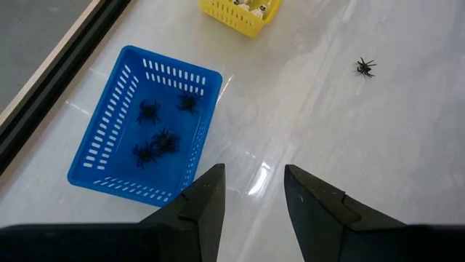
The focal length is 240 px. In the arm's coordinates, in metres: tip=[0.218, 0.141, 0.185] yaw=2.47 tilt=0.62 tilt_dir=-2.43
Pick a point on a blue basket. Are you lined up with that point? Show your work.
Blue basket: at (145, 124)
Spot straight below the gripper: (224, 187)
Gap right in the picture ≈ -0.099 m
Gap up in the picture ≈ 0.076 m
Picture right, in the arm's axes = (cos(yaw), sin(yaw)) = (cos(2.47), sin(2.47)) = (-0.783, 0.622)
Picture up, in the arm's axes = (-sin(yaw), cos(yaw)) = (-0.622, -0.783)
Move = gap right × picture right + gap up × picture up = -0.099 × (-0.783, 0.622) + 0.076 × (-0.622, -0.783) = (0.030, -0.121) m
New position = tip + move = (0.218, 0.141) + (0.030, -0.121) = (0.248, 0.020) m
Distance to move = √(0.030² + (-0.121)²) = 0.125 m
Lined up (within 0.02 m)? 0.125 ≥ 0.02, so no
